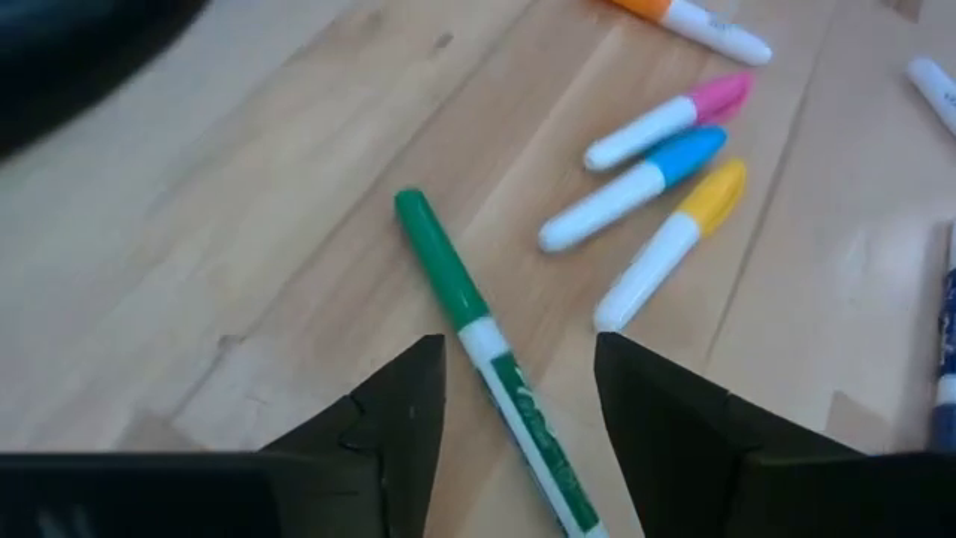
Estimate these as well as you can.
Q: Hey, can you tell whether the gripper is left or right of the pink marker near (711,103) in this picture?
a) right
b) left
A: b
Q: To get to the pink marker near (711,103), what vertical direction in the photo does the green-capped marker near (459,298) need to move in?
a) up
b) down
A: a
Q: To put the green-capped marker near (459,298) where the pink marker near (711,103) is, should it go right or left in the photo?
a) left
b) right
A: b
